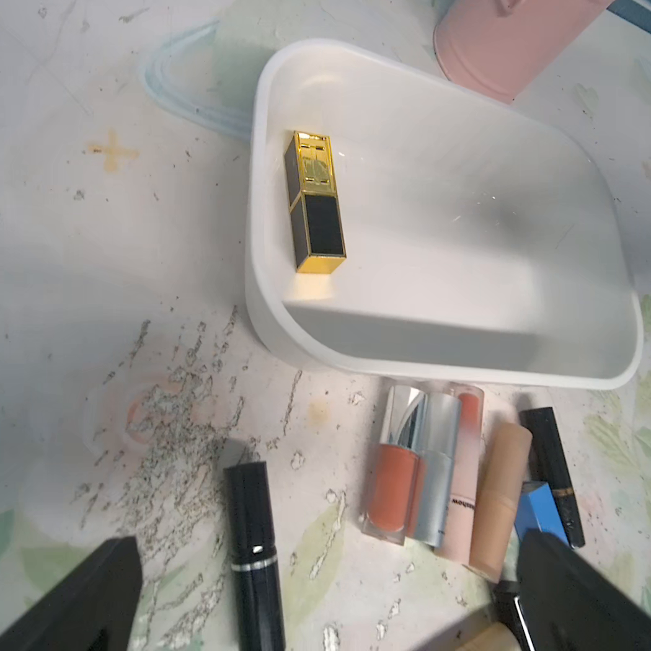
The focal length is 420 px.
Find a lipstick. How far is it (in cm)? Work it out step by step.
Position in the image: (252, 525)
Endpoints: (231, 560), (276, 555)
Size in pixels = sqrt((276 - 231)**2 + (560 - 555)**2) = 45 px
Physical size ~ 1.9 cm
Depth = focal length * physical size / size in pixels = 420 * 1.9 / 45 = 17.7 cm
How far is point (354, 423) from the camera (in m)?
0.23
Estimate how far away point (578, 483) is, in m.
0.29
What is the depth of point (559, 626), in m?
0.08
